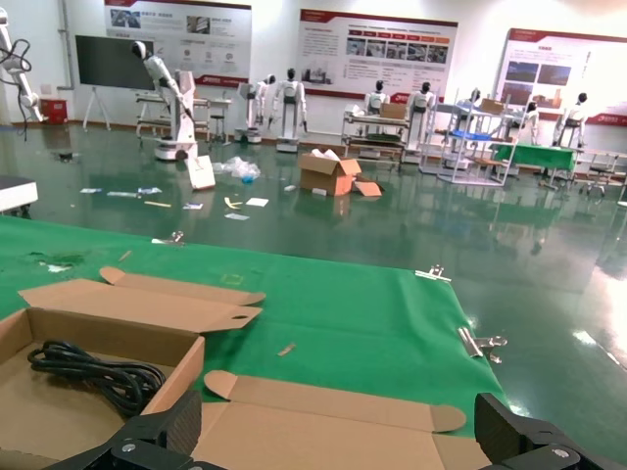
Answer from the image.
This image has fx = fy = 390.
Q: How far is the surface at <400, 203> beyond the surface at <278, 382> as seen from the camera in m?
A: 3.94
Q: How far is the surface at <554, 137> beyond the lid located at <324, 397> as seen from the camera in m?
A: 5.53
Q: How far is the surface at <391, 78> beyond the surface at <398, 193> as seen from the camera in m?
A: 1.47
